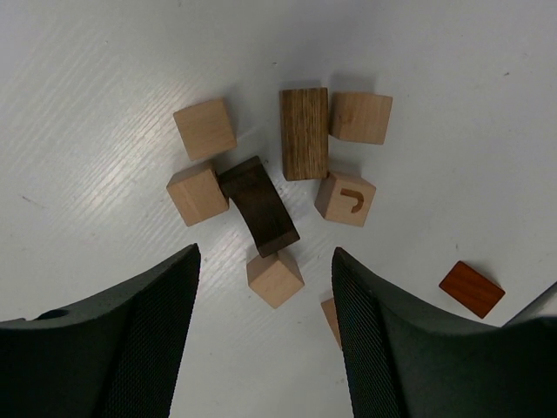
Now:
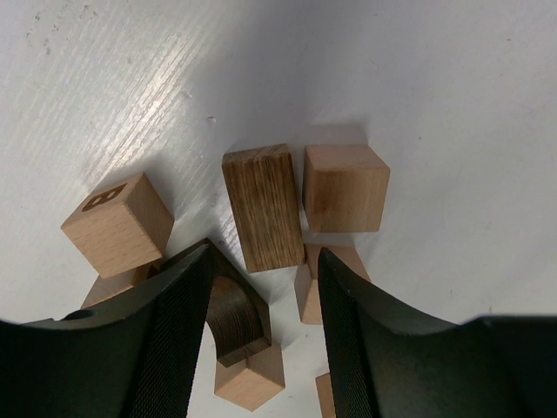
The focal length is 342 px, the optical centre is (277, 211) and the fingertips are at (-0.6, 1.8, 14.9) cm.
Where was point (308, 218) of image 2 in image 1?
[335, 134]
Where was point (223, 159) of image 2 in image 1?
[281, 90]
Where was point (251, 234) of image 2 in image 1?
[294, 147]
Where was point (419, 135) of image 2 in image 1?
[408, 93]
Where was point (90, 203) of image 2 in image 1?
[190, 106]
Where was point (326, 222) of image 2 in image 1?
[350, 132]
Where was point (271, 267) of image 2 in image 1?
[303, 177]
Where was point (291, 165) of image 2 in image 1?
[327, 96]
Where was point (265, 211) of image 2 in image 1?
[306, 129]
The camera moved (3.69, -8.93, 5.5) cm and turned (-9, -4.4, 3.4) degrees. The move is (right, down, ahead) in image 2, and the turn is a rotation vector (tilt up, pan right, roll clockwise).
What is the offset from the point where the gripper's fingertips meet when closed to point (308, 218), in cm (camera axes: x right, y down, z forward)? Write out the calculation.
Same point in image 1: (335, 134)
Lens distortion: small
Without the rotation = (335, 134) rotated by (9, 4.4, -3.4) degrees = (359, 69)
Disparity in y = 69 - 218 = -149 px
Pixels from centre = 69 - 211 = -142 px
Depth = (focal length * move down - pixels from centre * move ahead) / disparity = (342 * (-8.93) - (-142) * 5.5) / (-149) = (-3054.06 - (-781)) / (-149) = -2273.06 / (-149) = 15.3 cm
Right of the camera = (x - centre x) * depth / focal length = (308 - 277) * 15.3 / 342 = 1.4 cm
Down from the camera = (y - centre y) * depth / focal length = (218 - 211) * 15.3 / 342 = 0.3 cm
Offset = (right, down, depth) - fingertips = (1.4, 0.3, 15.3) - (-0.6, 1.8, 14.9) = (2.0, -1.5, 0.4) cm
Between the fingers? maybe
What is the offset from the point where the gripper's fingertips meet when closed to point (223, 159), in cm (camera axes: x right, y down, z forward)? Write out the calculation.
Same point in image 1: (281, 90)
Lens distortion: small
Without the rotation = (281, 90) rotated by (9, 4.4, -3.4) degrees = (299, 24)
Disparity in y = 24 - 159 = -135 px
Pixels from centre = 24 - 211 = -187 px
Depth = (focal length * move down - pixels from centre * move ahead) / disparity = (342 * (-8.93) - (-187) * 5.5) / (-135) = (-3054.06 - (-1028.5)) / (-135) = -2025.56 / (-135) = 15.0 cm
Right of the camera = (x - centre x) * depth / focal length = (223 - 277) * 15.0 / 342 = -2.4 cm
Down from the camera = (y - centre y) * depth / focal length = (159 - 211) * 15.0 / 342 = -2.3 cm
Offset = (right, down, depth) - fingertips = (-2.4, -2.3, 15.0) - (-0.6, 1.8, 14.9) = (-1.8, -4.1, 0.1) cm
Between the fingers? no
